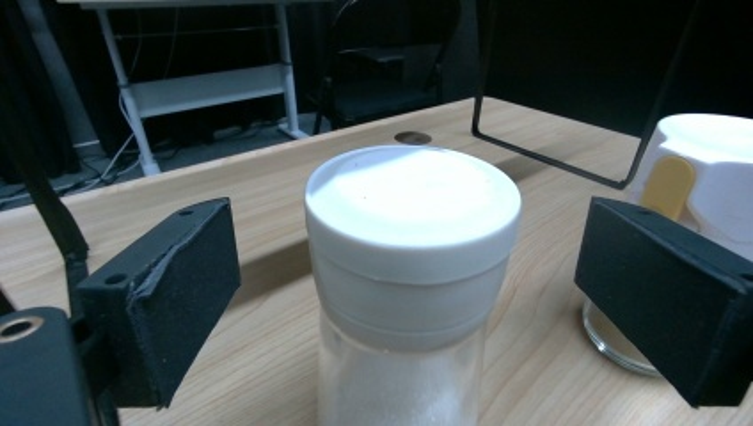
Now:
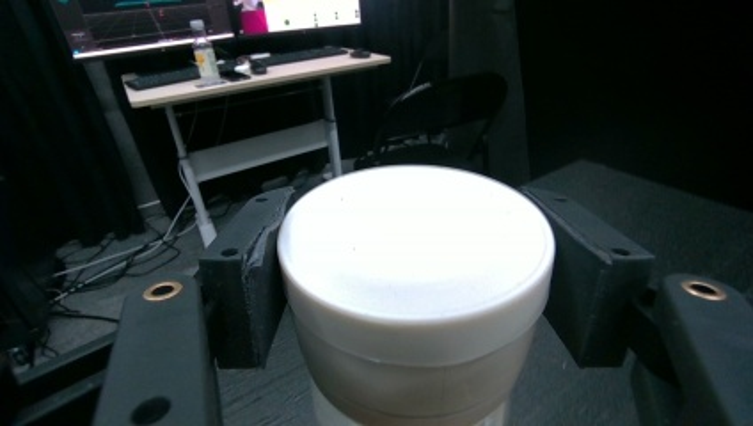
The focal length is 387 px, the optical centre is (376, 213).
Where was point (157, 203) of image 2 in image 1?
[95, 143]
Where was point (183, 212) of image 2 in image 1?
[125, 152]
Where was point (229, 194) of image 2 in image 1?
[178, 139]
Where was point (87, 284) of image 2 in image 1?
hidden
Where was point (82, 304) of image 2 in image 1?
hidden
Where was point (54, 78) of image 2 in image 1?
out of view
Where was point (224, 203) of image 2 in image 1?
[172, 148]
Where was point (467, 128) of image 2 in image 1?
[423, 61]
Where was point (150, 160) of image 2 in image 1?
[86, 92]
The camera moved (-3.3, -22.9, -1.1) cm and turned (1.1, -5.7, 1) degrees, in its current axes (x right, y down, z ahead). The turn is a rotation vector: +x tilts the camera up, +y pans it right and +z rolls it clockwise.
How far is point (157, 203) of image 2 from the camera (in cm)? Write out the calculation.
Same point in image 1: (95, 143)
Lens distortion: small
Corrected for the turn = (95, 143) rotated by (-1.1, 5.7, -1) degrees = (150, 159)
Parallax in y = 159 - 203 = -44 px
Pixels from centre = 159 - 213 = -54 px
Depth = (focal length * move down - pixels from centre * move ahead) / parallax = (387 * (-22.9) - (-54) * (-1.1)) / (-44) = (-8862.3 - 59.4) / (-44) = -8921.7 / (-44) = 202.8 cm
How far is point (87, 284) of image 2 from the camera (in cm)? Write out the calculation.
Same point in image 1: hidden, so can't triangulate
Depth by eye ~ 158.7 cm
